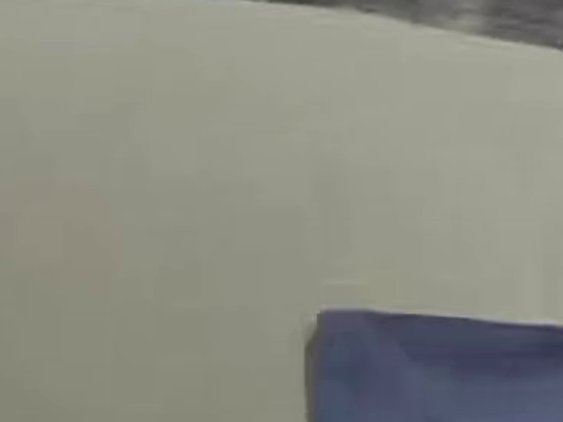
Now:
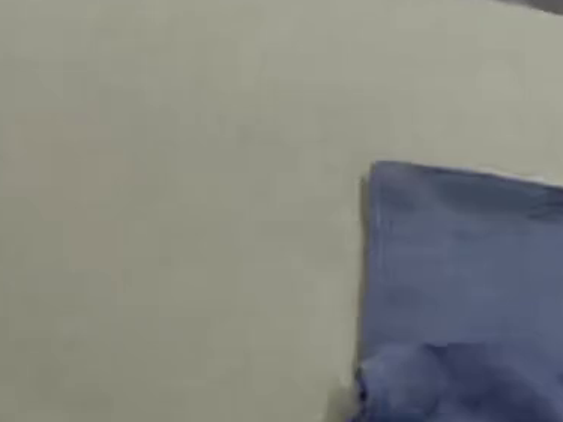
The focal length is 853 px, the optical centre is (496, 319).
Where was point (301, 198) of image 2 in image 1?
[226, 378]
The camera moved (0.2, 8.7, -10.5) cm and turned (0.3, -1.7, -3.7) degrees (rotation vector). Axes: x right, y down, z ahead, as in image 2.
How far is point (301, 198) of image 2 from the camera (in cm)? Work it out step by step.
In image 1: (226, 378)
Lens distortion: too large to triangulate
Estimated depth: about 46.3 cm
